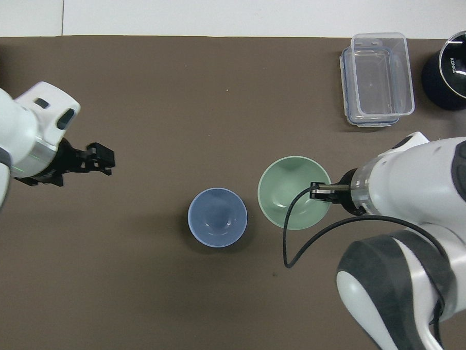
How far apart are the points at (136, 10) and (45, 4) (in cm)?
23.9
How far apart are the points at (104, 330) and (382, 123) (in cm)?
83.1
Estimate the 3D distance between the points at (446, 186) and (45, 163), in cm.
45.3
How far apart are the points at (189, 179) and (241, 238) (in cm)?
18.9
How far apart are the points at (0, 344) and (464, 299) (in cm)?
90.3
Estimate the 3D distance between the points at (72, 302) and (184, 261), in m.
0.28
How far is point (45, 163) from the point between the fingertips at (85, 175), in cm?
18.1
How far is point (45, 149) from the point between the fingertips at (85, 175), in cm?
19.3
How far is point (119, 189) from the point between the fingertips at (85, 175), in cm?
21.8
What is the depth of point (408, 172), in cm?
36.2
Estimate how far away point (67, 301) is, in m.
0.82
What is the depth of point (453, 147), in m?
0.33
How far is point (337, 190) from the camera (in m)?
0.54
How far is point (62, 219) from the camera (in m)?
0.85
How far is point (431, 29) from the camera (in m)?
0.91
